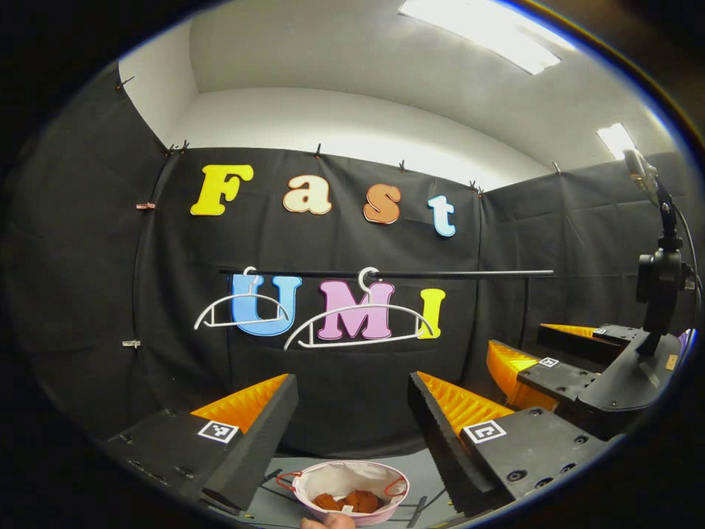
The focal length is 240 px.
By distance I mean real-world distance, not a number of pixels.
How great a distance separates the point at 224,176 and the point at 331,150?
0.695m

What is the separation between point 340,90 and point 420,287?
197.5 cm

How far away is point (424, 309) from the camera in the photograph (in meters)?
1.149

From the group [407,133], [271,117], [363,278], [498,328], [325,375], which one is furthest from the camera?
[407,133]

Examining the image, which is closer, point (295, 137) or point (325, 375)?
point (325, 375)

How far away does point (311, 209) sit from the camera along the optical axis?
1124 mm

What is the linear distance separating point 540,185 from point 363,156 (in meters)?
1.133

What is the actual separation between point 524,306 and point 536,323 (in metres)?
0.152

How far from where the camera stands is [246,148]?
3.563 feet

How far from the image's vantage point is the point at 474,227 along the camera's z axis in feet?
4.418

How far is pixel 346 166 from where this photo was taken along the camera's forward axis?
1.222m

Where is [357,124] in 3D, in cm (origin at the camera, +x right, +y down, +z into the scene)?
(3.6, -118.5, 146.4)

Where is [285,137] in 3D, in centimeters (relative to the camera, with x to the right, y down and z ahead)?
(-43.5, -93.6, 127.6)

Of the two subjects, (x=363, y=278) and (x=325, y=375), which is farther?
(x=325, y=375)

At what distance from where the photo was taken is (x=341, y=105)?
58.11 inches

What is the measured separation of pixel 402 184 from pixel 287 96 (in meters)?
1.276

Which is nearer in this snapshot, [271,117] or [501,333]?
[501,333]

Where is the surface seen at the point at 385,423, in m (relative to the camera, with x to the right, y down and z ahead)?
(0.182, 0.977, 0.989)

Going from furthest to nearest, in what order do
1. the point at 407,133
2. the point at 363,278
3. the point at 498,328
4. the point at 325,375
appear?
the point at 407,133, the point at 498,328, the point at 325,375, the point at 363,278

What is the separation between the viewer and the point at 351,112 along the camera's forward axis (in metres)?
1.483

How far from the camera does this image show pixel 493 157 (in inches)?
70.27

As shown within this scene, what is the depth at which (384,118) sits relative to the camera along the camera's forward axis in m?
1.558

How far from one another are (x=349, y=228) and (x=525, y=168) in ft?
8.026
